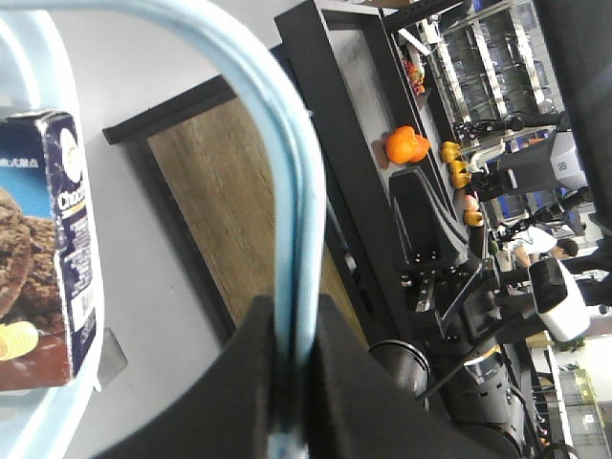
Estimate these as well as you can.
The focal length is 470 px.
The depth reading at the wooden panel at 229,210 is one thousand three hundred thirty-three millimetres.
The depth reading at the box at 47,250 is two hundred four millimetres.
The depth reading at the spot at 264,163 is one thousand two hundred thirty-eight millimetres.
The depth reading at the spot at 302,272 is ninety-four millimetres.
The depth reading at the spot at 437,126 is two thousand five hundred twenty-six millimetres.
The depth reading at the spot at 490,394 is three hundred ninety-eight millimetres.
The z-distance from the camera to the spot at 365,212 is one thousand one hundred three millimetres.
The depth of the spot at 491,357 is four hundred four millimetres.
